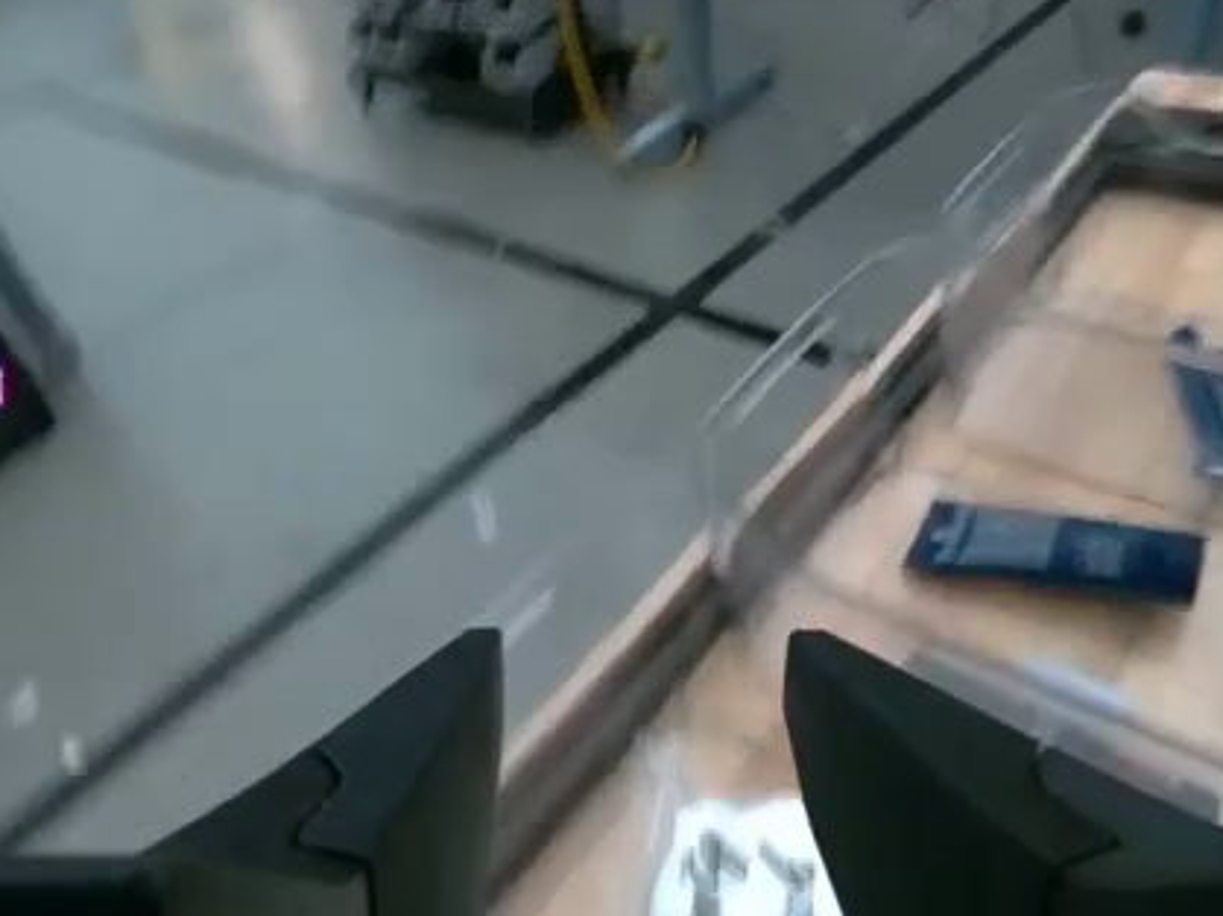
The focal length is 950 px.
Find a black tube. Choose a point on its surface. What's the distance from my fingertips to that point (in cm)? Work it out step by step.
Where the fingertips would meet: at (651, 680), depth ≈ 11.0 cm
Black tube: at (1057, 551), depth ≈ 36.2 cm
Ahead = object depth - fingertip depth = 36.2 - 11.0 = 25.2 cm
Right of the fingertips ≈ 18.0 cm
Down from the fingertips ≈ -0.5 cm
Straight-line distance = sqrt(ahead^2 + right^2 + down^2) = sqrt(25.2^2 + 18.0^2 + (-0.5)^2) = 31.0 cm
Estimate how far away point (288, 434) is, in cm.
201.4
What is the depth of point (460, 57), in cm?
294.9
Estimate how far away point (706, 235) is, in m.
2.31
